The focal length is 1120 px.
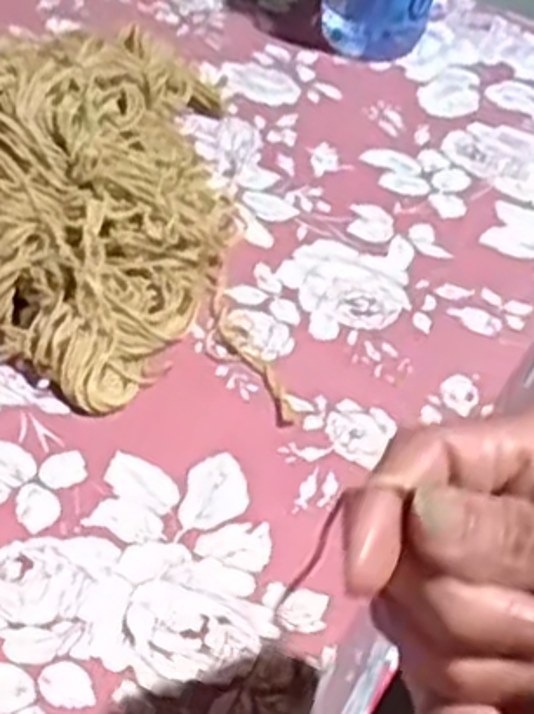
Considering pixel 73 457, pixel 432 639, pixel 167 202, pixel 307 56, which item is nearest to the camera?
pixel 432 639

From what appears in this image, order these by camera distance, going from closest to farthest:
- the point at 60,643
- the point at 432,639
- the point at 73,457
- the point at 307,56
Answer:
the point at 432,639, the point at 60,643, the point at 73,457, the point at 307,56

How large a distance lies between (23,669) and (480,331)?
275 millimetres

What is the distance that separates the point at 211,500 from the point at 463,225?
225mm

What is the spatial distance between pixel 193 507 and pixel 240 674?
81mm

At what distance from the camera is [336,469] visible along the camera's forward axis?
0.482 meters

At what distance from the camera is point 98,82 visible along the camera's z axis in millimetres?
551

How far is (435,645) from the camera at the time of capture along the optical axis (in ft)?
0.904

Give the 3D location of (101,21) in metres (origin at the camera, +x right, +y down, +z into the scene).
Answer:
(-0.102, -0.202, 0.726)

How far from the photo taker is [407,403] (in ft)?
1.679

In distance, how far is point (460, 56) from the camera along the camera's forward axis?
71.7cm

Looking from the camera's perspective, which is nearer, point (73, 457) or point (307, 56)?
point (73, 457)

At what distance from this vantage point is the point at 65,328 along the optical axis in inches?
19.50

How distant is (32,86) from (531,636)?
373mm

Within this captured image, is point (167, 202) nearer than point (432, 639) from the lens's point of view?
No

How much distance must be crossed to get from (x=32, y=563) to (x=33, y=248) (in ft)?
0.471

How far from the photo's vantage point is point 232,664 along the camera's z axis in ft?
1.352

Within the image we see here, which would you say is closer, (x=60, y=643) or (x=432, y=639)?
(x=432, y=639)

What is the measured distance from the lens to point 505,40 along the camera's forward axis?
2.377 ft

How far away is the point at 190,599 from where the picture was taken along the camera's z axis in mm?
430

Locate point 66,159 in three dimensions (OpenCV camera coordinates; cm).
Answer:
(-9.1, -8.7, 52.4)

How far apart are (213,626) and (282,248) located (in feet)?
0.743

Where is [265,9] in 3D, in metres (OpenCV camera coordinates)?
(-0.002, -0.210, 0.733)
